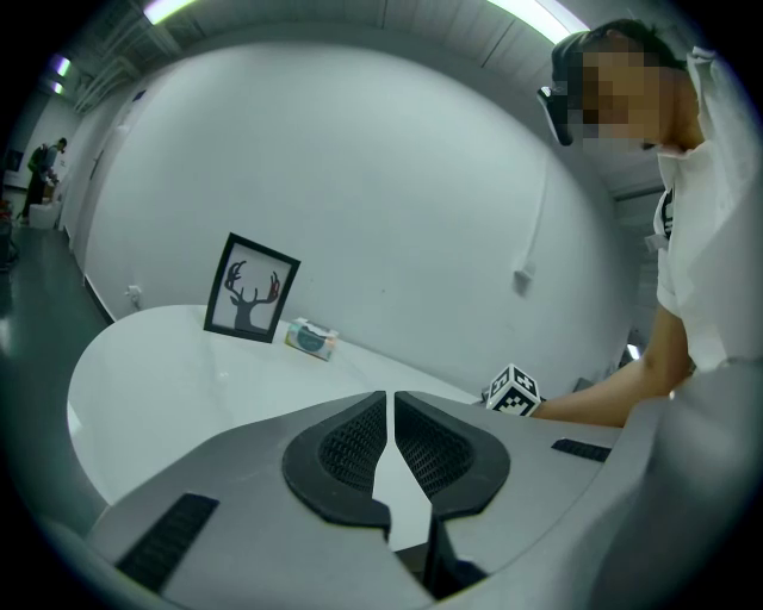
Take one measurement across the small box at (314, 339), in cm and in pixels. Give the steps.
Real size ≈ 11.9 cm
Opposite edges: (287, 329), (333, 347)
Size in the image = √((333 - 287)² + (347 - 329)²) = 49 px
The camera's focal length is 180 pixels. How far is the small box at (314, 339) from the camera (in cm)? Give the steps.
Depth = focal length × real size / size in the image = 180 × 11.9 / 49 = 43.7 cm
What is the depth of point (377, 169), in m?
0.570
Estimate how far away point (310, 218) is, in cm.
56.5
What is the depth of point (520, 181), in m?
0.645
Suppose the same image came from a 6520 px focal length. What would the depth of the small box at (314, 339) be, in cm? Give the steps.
Depth = focal length × real size / size in the image = 6520 × 11.9 / 49 = 1583.4 cm
